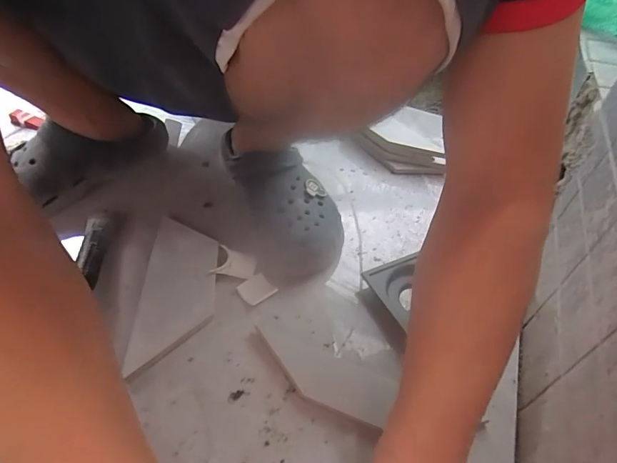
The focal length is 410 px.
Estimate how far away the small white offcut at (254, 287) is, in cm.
45.4
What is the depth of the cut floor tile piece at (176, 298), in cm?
44.1
